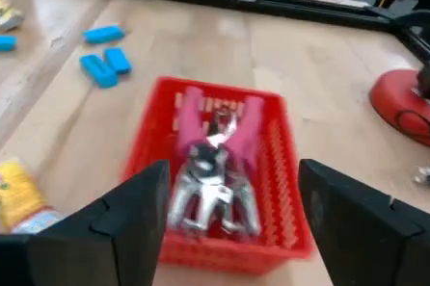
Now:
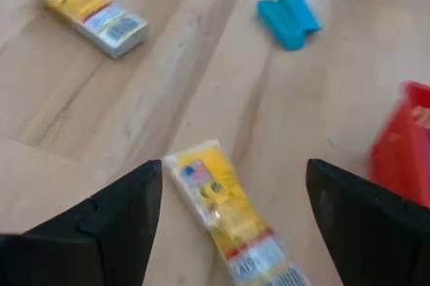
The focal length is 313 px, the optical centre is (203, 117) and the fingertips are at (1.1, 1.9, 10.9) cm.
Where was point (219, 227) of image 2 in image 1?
[0, 212]
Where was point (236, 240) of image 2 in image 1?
[14, 217]
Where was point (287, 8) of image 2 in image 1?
[107, 58]
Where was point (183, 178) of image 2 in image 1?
out of view
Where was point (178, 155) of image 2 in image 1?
out of view
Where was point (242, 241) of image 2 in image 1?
[19, 217]
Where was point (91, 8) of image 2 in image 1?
out of view
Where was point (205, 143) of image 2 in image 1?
[7, 160]
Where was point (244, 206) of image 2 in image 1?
[27, 194]
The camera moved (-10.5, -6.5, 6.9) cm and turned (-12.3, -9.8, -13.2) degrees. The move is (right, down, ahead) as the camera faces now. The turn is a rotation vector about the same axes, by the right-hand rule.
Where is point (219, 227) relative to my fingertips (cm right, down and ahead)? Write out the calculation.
In image 1: (0, 212)
Lens distortion: small
Without the rotation = (0, 212) rotated by (12.3, 9.8, 13.2) degrees = (66, 100)
Disparity in x = 66 − 219 = -153 px
Pixels from centre = 66 − 203 = -137 px
Depth = (focal length × move right − pixels from centre × move ahead) / disparity = (313 × (-10.5) − (-137) × 6.9) / (-153) = (-3286.5 − (-945.3)) / (-153) = -2341.2 / (-153) = 15.3 cm
Right of the camera = (x − centre x) × depth / focal length = (219 − 203) × 15.3 / 313 = 0.8 cm
Down from the camera = (y − centre y) × depth / focal length = (227 − 117) × 15.3 / 313 = 5.4 cm
From the fingertips = (right, down, depth) − fingertips = (0.8, 5.4, 15.3) − (1.1, 1.9, 10.9) = (-0.3, 3.5, 4.4) cm
Between the fingers? no
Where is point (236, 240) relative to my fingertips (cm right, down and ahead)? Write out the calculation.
In image 1: (14, 217)
Lens distortion: small
Without the rotation = (14, 217) rotated by (12.3, 9.8, 13.2) degrees = (77, 108)
Disparity in x = 77 − 236 = -159 px
Pixels from centre = 77 − 203 = -126 px
Depth = (focal length × move right − pixels from centre × move ahead) / disparity = (313 × (-10.5) − (-126) × 6.9) / (-159) = (-3286.5 − (-869.4)) / (-159) = -2417.1 / (-159) = 15.2 cm
Right of the camera = (x − centre x) × depth / focal length = (236 − 203) × 15.2 / 313 = 1.6 cm
Down from the camera = (y − centre y) × depth / focal length = (240 − 117) × 15.2 / 313 = 6.0 cm
From the fingertips = (right, down, depth) − fingertips = (1.6, 6.0, 15.2) − (1.1, 1.9, 10.9) = (0.5, 4.1, 4.3) cm
Between the fingers? no
